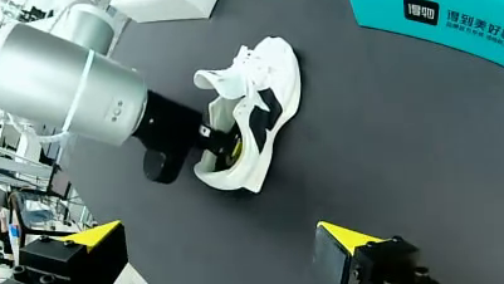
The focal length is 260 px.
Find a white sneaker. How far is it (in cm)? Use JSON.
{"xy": [259, 88], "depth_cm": 42.4}
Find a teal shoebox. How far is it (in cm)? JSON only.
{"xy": [419, 6], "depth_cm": 27.5}
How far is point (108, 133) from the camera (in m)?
0.275
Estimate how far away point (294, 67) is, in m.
0.445
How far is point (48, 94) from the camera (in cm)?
22.4
